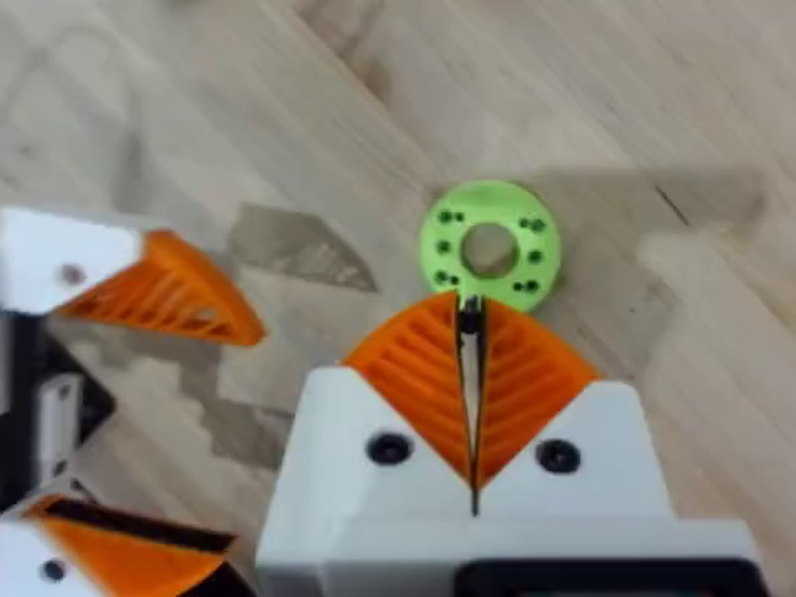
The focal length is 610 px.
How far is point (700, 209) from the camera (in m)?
0.388
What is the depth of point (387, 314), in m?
0.416
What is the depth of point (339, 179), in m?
0.403
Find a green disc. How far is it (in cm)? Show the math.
Pixel: (488, 254)
Edge pixels: (421, 228), (560, 255)
Span in pixels = √((560 − 421)² + (255 − 228)²) = 142 px
Actual span ≈ 8.9 cm
Distance = focal length × actual span ÷ span in pixels = 610 × 8.9 ÷ 142 = 38.2 cm
